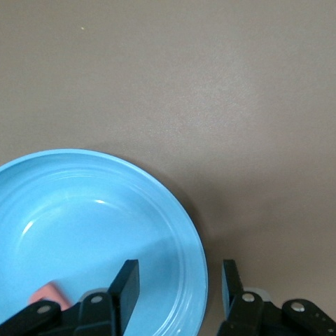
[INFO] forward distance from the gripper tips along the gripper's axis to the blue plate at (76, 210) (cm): 4.9
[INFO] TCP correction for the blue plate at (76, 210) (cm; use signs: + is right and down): -8.4, -2.7
